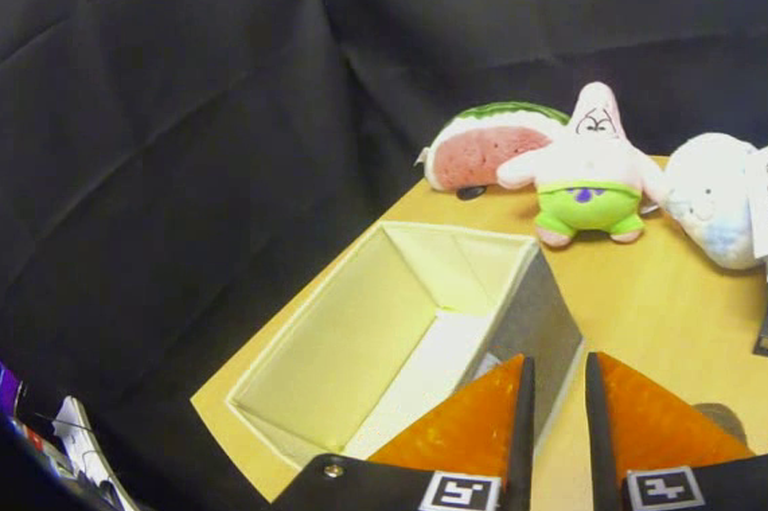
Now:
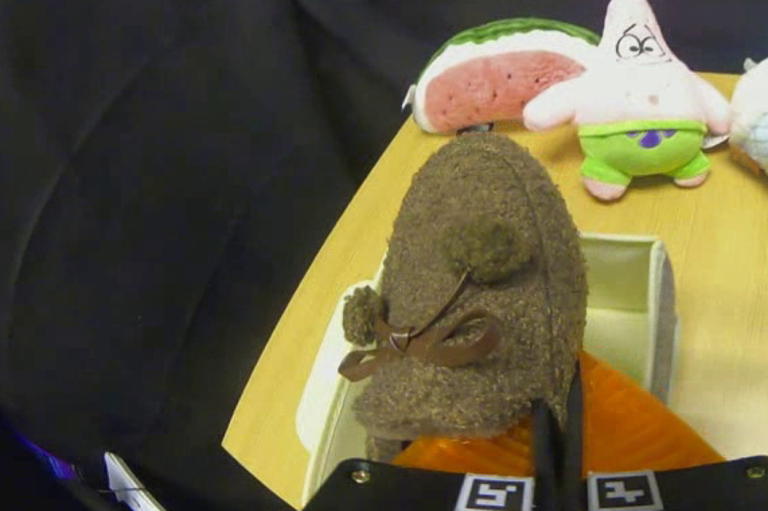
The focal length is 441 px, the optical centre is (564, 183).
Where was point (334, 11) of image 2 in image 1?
[380, 81]
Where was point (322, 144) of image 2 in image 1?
[353, 194]
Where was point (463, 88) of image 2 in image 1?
[461, 152]
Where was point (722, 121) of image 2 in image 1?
[657, 190]
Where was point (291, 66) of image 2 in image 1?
[337, 122]
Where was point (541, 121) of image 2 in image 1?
[509, 179]
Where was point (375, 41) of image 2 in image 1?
[410, 113]
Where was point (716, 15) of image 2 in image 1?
[684, 104]
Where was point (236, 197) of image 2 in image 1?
[268, 221]
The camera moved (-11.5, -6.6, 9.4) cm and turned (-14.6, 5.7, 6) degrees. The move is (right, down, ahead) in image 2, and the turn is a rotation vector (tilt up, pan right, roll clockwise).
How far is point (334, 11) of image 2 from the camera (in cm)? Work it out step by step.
Match in image 1: (380, 81)
Lens distortion: too large to triangulate
Depth by eye ≈ 75.6 cm
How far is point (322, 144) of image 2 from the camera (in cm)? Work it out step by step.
Match in image 1: (353, 194)
Lens distortion: too large to triangulate
Depth by eye ≈ 91.7 cm
